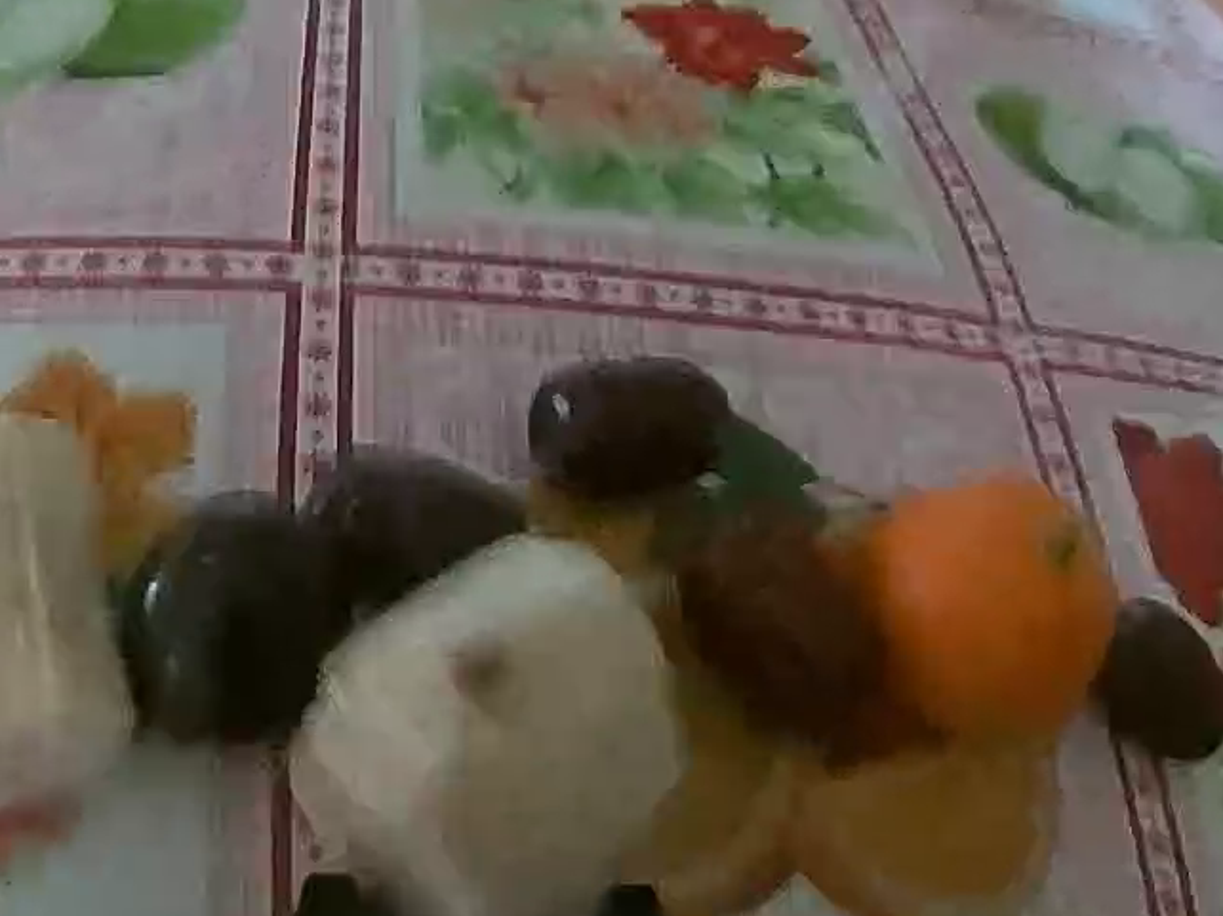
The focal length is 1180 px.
1. For a two-finger grasp, how wide is the pale peeled fruit chunk @ [482, 756]?
0.040 m
